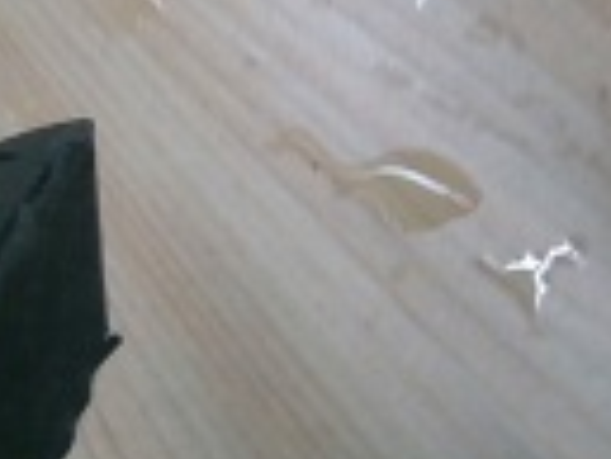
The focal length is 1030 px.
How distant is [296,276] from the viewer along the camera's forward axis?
0.484 ft

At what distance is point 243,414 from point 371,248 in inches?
1.16

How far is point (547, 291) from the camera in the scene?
0.145 metres

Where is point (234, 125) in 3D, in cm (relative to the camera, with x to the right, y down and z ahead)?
(-1.1, -1.6, 15.9)

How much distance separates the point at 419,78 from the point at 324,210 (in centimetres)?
2.8

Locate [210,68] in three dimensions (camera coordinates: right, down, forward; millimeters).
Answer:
(-15, -26, 164)

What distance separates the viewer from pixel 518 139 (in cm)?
15.6

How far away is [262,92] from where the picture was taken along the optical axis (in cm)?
16.2

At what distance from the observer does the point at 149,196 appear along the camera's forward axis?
0.506 feet

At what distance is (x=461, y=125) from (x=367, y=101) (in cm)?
1.5

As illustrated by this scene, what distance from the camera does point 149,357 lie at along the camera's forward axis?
0.143m

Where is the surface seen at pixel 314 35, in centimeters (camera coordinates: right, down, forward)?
(0.2, -3.2, 16.6)

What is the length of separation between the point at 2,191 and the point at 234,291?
0.241 ft

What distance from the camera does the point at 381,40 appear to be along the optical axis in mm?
165

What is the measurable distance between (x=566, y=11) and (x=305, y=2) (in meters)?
0.043

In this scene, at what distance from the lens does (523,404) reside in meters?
0.138

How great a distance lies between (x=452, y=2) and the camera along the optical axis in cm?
16.8
